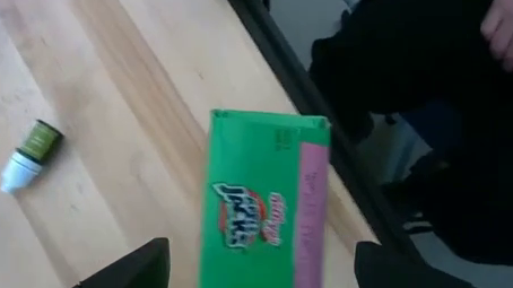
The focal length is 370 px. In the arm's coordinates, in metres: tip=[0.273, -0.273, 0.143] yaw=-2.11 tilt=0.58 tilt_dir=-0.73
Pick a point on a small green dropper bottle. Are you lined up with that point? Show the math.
Small green dropper bottle: at (31, 153)
Spot straight below the gripper: (260, 255)
Error right in the picture ≈ -0.116 m
Error up in the picture ≈ 0.063 m
Picture right, in the arm's axes = (cos(yaw), sin(yaw)) = (cos(-2.11), sin(-2.11)) = (-0.513, -0.858)
Picture up, in the arm's axes = (-sin(yaw), cos(yaw)) = (0.858, -0.513)
Move = error right · picture right + error up · picture up = -0.116 · (-0.513, -0.858) + 0.063 · (0.858, -0.513) = (0.114, 0.067) m
Target = tip + move = (0.273, -0.273) + (0.114, 0.067) = (0.387, -0.206) m
Length of the move = √(0.114² + 0.067²) = 0.132 m
Lined up (within 0.02 m)? 0.132 ≥ 0.02, so no
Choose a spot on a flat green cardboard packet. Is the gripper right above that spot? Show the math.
Flat green cardboard packet: at (263, 223)
Spot straight below the gripper: (260, 255)
Error right in the picture ≈ 0.001 m
Error up in the picture ≈ 0.010 m
Picture right, in the arm's axes = (cos(yaw), sin(yaw)) = (cos(-2.11), sin(-2.11)) = (-0.513, -0.858)
Picture up, in the arm's axes = (-sin(yaw), cos(yaw)) = (0.858, -0.513)
Move = error right · picture right + error up · picture up = 0.001 · (-0.513, -0.858) + 0.010 · (0.858, -0.513) = (0.008, -0.006) m
Target = tip + move = (0.273, -0.273) + (0.008, -0.006) = (0.281, -0.279) m
Length of the move = √(0.008² + (-0.006)²) = 0.010 m
Lined up (within 0.02 m)? 0.010 < 0.02, so yes
